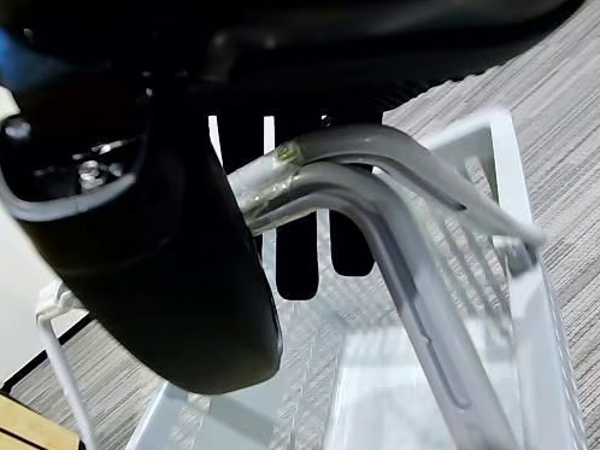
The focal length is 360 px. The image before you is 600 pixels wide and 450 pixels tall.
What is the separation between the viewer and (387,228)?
8.7 cm

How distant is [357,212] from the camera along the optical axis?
85 millimetres

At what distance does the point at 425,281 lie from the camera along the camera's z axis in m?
0.105

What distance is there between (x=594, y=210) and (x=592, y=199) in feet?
0.112

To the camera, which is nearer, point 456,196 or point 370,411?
point 456,196

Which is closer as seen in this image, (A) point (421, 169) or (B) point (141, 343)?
(B) point (141, 343)

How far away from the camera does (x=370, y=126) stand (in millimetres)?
82

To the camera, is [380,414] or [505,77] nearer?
[380,414]

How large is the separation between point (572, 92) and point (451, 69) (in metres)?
1.413

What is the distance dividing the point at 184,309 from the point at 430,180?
8.7 centimetres

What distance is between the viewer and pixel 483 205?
15.5cm

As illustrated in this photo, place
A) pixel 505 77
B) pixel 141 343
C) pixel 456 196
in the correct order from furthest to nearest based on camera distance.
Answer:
pixel 505 77 → pixel 456 196 → pixel 141 343

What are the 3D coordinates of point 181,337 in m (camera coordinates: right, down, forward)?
(-0.021, 0.020, 0.062)

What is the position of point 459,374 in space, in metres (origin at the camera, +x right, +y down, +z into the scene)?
(0.049, 0.046, 0.115)

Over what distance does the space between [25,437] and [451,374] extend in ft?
4.110

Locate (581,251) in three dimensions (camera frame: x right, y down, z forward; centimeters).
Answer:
(57.0, 5.4, 78.6)

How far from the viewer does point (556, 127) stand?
109.4 centimetres

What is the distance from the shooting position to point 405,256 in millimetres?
95

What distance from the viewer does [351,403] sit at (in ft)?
1.349

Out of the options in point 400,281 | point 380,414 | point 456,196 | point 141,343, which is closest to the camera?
point 141,343

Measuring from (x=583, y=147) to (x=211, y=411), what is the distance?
109.5cm

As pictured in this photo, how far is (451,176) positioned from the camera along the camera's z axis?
126 mm

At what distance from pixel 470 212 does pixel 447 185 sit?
0.030 metres
